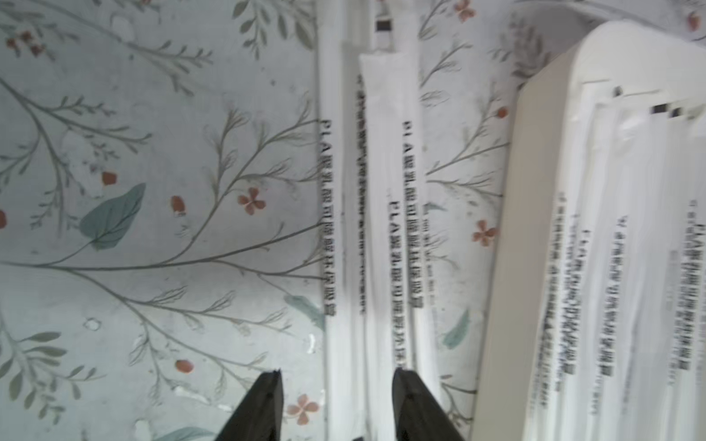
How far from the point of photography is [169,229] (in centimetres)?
13.1

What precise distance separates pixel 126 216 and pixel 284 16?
109mm

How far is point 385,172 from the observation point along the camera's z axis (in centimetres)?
14.9

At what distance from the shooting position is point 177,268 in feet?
0.44

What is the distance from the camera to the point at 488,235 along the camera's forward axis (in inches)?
6.65

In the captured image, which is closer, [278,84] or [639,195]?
[278,84]

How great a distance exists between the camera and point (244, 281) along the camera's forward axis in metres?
0.14

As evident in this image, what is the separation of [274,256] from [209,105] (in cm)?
7.0

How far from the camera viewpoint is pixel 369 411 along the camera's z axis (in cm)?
15.6

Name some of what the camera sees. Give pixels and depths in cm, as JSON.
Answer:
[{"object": "loose straws", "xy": [389, 91], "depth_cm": 14.5}]

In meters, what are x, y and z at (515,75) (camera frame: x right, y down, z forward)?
(0.088, -0.074, 0.164)

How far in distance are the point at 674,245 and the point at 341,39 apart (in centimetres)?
22.4

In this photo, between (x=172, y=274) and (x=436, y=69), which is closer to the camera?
(x=172, y=274)

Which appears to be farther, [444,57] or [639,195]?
[639,195]

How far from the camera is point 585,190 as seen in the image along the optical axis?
0.16 meters

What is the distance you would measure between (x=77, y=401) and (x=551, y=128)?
23.8 centimetres

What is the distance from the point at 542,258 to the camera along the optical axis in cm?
13.3

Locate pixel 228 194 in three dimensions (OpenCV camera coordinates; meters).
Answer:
(-0.057, -0.011, 0.135)
